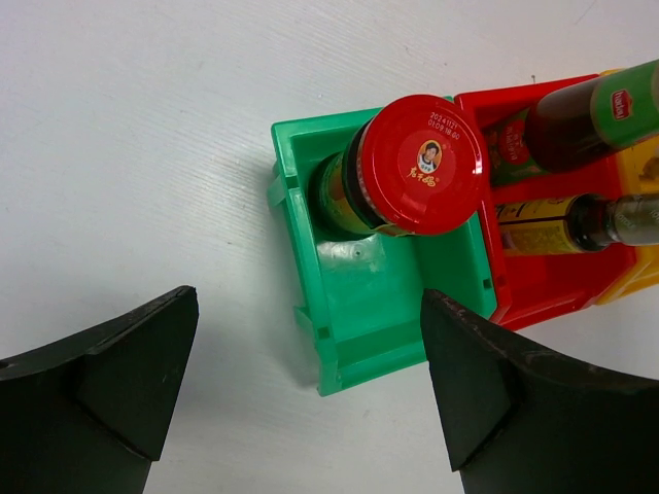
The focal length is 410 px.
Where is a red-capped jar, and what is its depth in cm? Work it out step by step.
Position in the image: (408, 175)
Opposite edges: (393, 102), (400, 235)
Apparent span = √((400 - 393)² + (235 - 102)²) = 133 px
True span ≈ 6.0 cm
Depth = focal length × true span / apparent span = 410 × 6.0 / 133 = 18.5 cm
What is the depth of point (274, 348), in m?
0.30
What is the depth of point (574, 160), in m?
0.24
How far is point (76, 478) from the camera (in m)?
0.08
